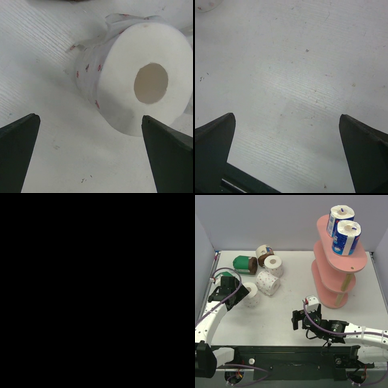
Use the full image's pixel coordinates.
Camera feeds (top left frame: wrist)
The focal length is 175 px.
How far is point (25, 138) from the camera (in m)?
0.123
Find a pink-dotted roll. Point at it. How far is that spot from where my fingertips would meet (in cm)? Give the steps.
Where the fingertips would meet: at (89, 118), depth ~ 14.9 cm
Pink-dotted roll: at (135, 80), depth ~ 16.6 cm
Ahead = object depth - fingertip depth = 16.6 - 14.9 = 1.7 cm
Right of the fingertips ~ 4.3 cm
Down from the fingertips ~ -3.5 cm
Distance = sqrt(ahead**2 + right**2 + down**2) = sqrt(1.7**2 + 4.3**2 + (-3.5)**2) = 5.8 cm
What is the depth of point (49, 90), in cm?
25.1
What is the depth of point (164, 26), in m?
0.154
